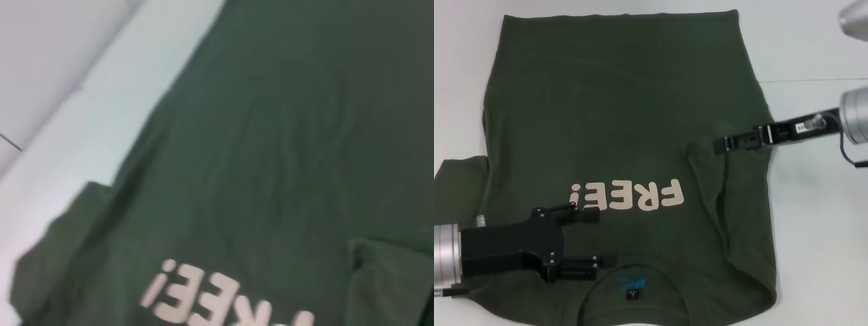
So how much further back is the surface at (231, 76) than the shirt at (285, 137), then? 13.1 centimeters
which one closer to camera, the surface at (397, 88) or the surface at (136, 164)? The surface at (397, 88)
distance from camera to the surface at (45, 212)? 61.5 centimeters
Say whether the surface at (212, 247) sits closer to the lens than the surface at (299, 278) does. No
